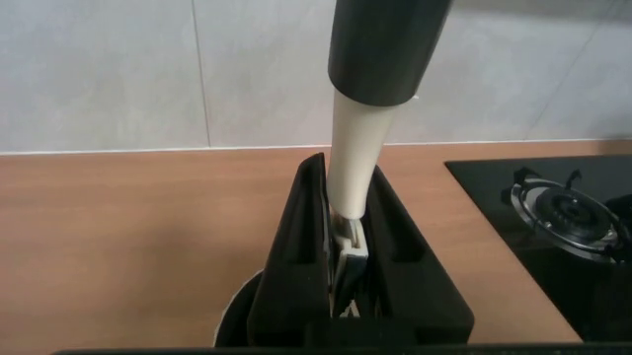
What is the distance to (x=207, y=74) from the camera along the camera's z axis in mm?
594

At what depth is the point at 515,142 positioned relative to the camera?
36.14 inches

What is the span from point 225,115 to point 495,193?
598 mm

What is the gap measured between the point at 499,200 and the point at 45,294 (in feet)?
2.559

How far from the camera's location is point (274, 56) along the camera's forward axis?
0.597m

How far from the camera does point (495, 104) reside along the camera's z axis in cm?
80.2

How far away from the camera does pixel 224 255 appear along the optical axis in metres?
0.467

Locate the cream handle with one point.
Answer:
(355, 148)

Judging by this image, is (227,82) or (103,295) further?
(227,82)

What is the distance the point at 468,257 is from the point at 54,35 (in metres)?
0.768

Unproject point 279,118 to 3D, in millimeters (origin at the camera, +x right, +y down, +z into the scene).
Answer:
(-79, -130, 688)

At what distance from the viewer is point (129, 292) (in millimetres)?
401

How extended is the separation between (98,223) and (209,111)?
29.0cm

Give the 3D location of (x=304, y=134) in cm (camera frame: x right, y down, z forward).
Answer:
(-2.8, -10.2, 73.0)

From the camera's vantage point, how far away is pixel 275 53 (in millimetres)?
593

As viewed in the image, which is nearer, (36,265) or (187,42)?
(36,265)

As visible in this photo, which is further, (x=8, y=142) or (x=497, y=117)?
(x=497, y=117)

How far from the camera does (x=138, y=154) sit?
60.8 centimetres
